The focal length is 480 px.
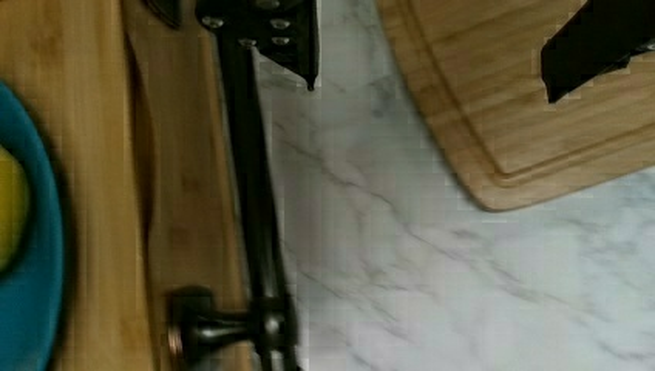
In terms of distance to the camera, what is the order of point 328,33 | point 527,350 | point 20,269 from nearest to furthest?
point 20,269, point 527,350, point 328,33

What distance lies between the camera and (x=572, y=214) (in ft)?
1.049

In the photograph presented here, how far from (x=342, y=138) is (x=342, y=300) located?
12.0cm

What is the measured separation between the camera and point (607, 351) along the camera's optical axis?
0.302 meters

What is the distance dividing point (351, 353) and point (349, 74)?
205 mm

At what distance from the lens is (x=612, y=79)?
312mm

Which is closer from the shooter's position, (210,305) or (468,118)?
(210,305)

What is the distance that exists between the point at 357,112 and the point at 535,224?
0.489ft

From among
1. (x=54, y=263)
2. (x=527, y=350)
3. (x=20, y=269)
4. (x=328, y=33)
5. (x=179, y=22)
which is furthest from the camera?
(x=328, y=33)

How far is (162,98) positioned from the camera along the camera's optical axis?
29.5cm

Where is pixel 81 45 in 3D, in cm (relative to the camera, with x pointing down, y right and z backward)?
(-7.5, -14.0, -26.4)

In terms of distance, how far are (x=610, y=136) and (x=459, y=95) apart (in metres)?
0.099

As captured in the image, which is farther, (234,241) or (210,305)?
(234,241)

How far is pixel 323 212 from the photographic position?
1.169 ft

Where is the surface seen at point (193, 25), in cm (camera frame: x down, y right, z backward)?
(-11.9, -10.8, -36.6)

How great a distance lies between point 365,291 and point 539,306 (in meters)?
0.116

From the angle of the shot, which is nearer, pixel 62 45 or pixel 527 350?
pixel 62 45

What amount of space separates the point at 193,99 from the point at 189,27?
0.061m

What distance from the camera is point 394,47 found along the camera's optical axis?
0.346 m

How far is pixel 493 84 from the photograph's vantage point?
32.7 cm

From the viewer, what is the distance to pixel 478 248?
0.329m

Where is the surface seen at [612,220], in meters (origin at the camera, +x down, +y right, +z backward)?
(0.026, 0.182, -0.314)

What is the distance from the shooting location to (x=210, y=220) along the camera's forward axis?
1.072ft
